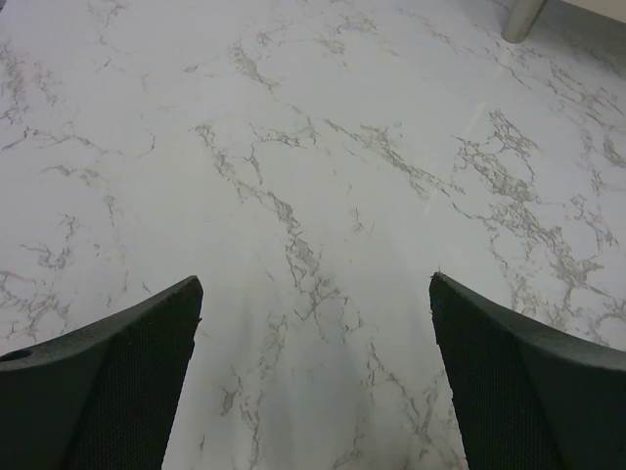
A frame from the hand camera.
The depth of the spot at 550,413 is 2.9 inches.
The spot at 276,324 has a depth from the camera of 8.6 inches.
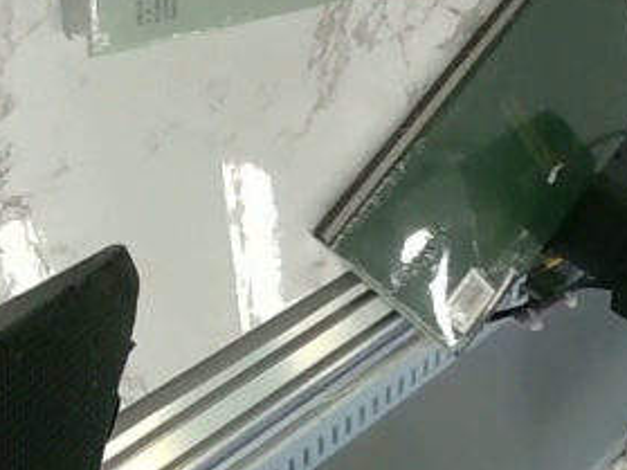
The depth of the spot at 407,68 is 16.3 inches.
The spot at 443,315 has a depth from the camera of 19.6 inches.
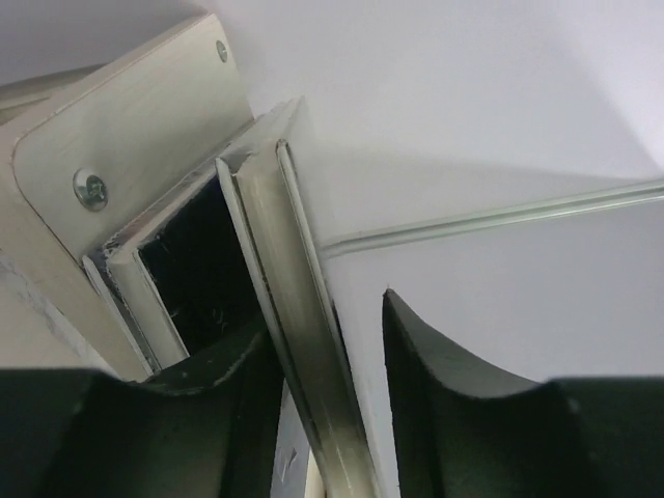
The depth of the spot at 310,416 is 4.4 inches.
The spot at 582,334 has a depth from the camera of 26.9 inches.
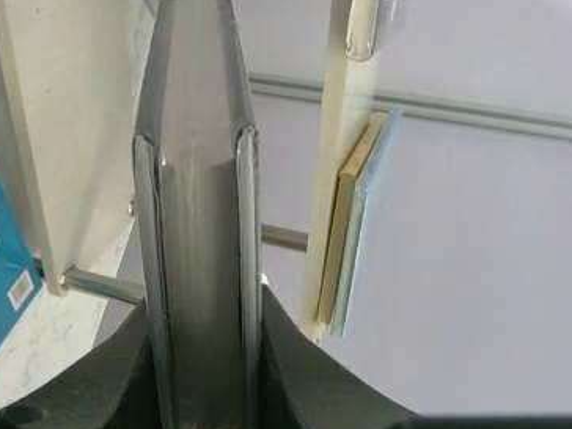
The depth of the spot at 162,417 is 4.4 inches.
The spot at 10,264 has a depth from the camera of 22.9 inches.
